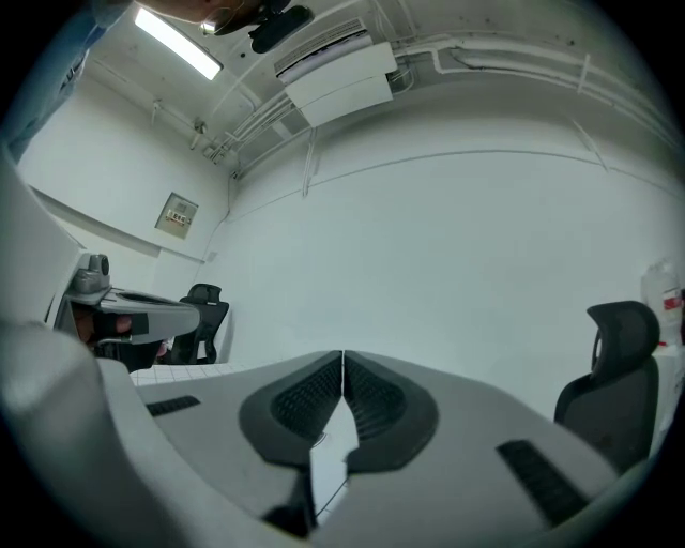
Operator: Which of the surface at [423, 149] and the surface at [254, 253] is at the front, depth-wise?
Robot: The surface at [423, 149].
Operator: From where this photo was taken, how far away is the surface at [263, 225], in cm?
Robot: ~119.0 cm.
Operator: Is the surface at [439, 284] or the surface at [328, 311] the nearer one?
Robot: The surface at [439, 284].
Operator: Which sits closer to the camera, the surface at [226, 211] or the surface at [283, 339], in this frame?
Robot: The surface at [283, 339].
